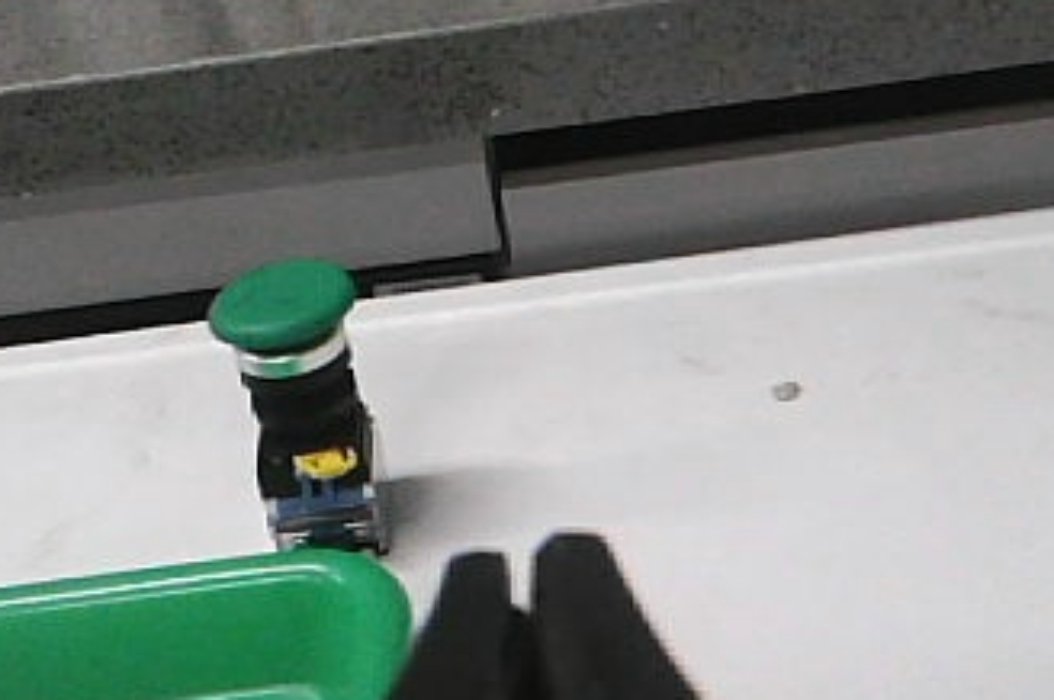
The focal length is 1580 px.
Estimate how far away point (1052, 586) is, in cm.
38.6
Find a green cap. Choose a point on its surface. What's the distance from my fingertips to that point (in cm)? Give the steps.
Where the fingertips would meet: pixel (550, 666), depth ≈ 11.7 cm
Green cap: pixel (287, 303), depth ≈ 40.7 cm
Ahead = object depth − fingertip depth = 40.7 − 11.7 = 29.0 cm
Right of the fingertips ≈ -6.0 cm
Down from the fingertips ≈ -1.4 cm
Total distance = √(ahead² + right² + down²) = √(29.0² + (-6.0)² + (-1.4)²) = 29.6 cm
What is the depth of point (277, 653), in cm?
39.1
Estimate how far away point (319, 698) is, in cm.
38.8
